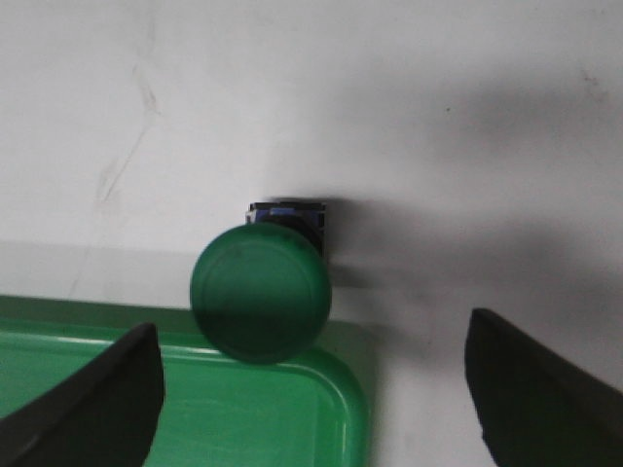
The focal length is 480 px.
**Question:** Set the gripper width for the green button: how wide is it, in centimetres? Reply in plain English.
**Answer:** Around 3.8 cm, I'd say.

